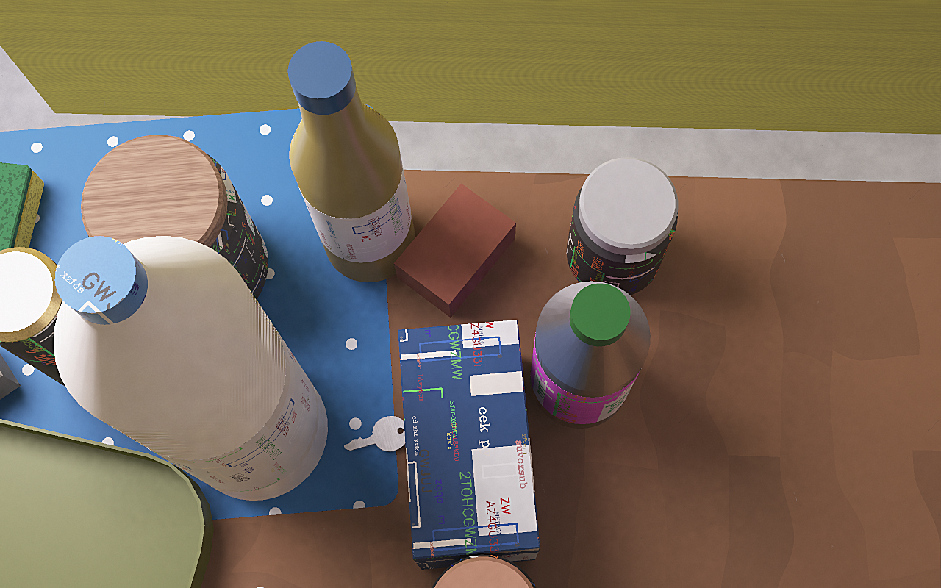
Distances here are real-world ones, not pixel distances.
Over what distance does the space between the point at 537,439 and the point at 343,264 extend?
6.46 inches

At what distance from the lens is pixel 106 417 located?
48.8 cm

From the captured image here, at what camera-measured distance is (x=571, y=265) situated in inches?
29.08

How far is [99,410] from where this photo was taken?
0.487 metres

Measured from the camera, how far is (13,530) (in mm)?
706

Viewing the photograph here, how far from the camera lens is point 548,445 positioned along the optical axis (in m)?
0.719

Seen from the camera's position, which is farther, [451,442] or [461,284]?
[461,284]

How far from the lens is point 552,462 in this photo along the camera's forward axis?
716 mm

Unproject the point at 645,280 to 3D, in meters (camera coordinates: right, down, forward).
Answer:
(0.109, -0.009, 0.722)

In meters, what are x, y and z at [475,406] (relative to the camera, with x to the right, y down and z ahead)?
(0.003, 0.063, 0.644)

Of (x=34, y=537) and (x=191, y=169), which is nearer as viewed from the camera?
(x=191, y=169)

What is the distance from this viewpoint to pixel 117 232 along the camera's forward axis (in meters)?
0.633

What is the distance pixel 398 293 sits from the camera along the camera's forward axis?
750 millimetres

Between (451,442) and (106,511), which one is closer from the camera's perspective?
(451,442)

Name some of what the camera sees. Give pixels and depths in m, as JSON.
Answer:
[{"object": "bottle", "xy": [348, 167], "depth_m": 0.600}]

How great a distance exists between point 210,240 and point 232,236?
0.068 ft

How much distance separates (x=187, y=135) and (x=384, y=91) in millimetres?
663

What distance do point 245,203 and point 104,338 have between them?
0.329m
